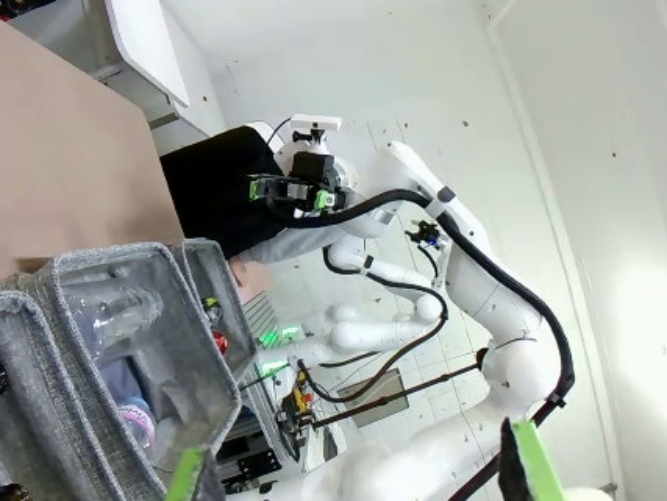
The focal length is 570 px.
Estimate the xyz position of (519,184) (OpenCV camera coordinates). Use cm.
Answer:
(136.3, -49.9, 401.3)

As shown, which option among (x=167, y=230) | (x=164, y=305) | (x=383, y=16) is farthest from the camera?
(x=383, y=16)

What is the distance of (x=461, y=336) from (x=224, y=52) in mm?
2507

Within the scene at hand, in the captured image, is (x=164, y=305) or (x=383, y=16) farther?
(x=383, y=16)

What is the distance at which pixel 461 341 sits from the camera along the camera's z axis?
3.81 m

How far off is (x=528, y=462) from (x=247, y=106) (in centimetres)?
396.4

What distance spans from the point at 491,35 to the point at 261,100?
179.2 centimetres

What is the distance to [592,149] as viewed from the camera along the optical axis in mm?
3325

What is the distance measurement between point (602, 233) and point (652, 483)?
1.92 m

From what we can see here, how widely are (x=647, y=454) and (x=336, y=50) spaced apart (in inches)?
146.18

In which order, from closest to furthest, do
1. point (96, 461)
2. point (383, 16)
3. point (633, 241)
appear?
point (96, 461), point (633, 241), point (383, 16)

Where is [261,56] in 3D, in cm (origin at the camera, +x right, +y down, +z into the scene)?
(-50.8, -138.5, 386.9)

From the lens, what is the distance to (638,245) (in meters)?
3.15

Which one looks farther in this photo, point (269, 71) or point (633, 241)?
point (269, 71)

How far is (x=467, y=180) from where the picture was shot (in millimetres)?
3987

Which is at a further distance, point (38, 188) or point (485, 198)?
point (485, 198)

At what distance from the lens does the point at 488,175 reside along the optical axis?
4.00m

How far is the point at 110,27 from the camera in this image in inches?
46.15

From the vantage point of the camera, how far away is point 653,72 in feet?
8.35

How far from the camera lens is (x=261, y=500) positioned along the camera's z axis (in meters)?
0.90

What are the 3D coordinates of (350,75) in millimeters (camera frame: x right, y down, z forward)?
(120, -1252, 3925)

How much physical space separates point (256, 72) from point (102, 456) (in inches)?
149.80

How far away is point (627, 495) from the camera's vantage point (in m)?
3.91
